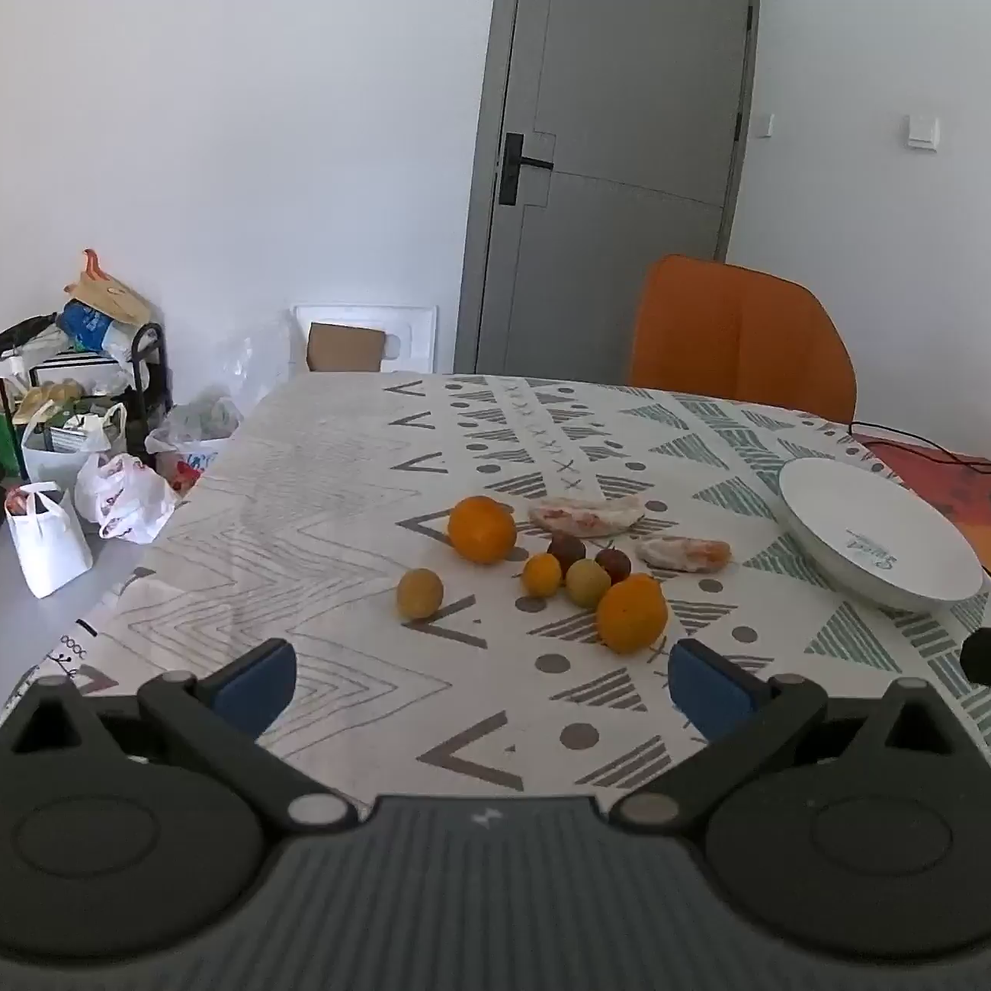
- 6 cm: is the large orange seen at (480, 524) wider than that?
= No.
- How wide is the yellow-green fruit seen at (421, 590) where the fingers would close on it in cm? Just the number.
= 2.5
- Checking: how far is the small yellow-brown fruit seen at (543, 572) from my camera right now in cm? Just the number.
= 31.9
- Hey, which is nearer the camera, the large orange seen at (480, 524) or the small orange fruit seen at (633, 614)?
= small orange fruit
